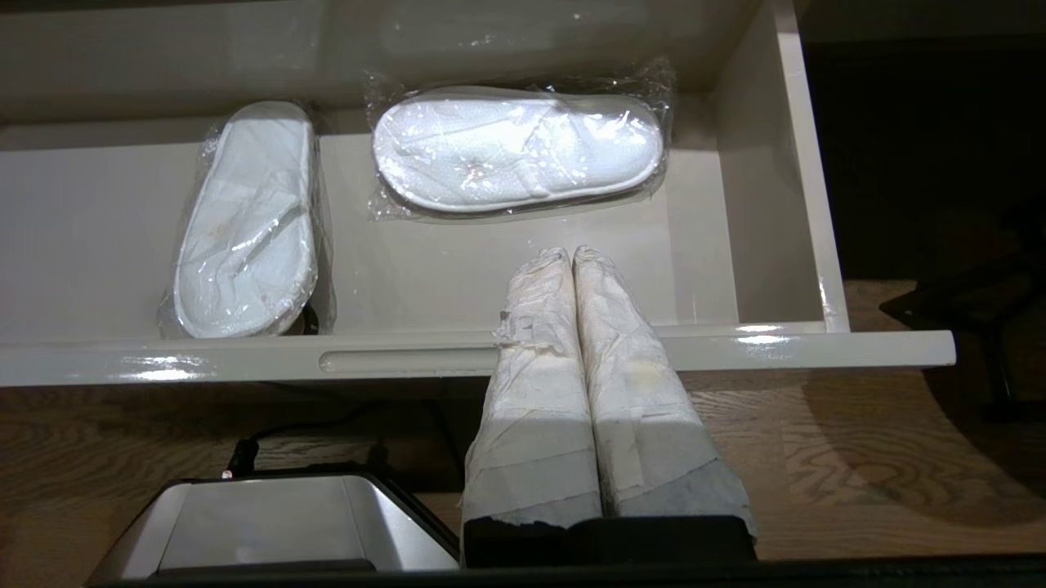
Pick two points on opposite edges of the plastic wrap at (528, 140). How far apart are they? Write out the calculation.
Real size: about 28.8 cm
Edges: (373, 149), (670, 133)
Size in pixels = sqrt((670 - 373)^2 + (149 - 133)^2) = 297 px
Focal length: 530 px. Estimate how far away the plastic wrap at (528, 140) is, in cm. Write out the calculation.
Distance from the camera = focal length * real size / size in pixels = 530 * 28.8 / 297 = 51.4 cm
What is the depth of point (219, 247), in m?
0.452
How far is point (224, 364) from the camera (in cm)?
33.4
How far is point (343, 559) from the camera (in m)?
0.575
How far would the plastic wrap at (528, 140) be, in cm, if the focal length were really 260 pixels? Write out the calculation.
Distance from the camera = focal length * real size / size in pixels = 260 * 28.8 / 297 = 25.2 cm
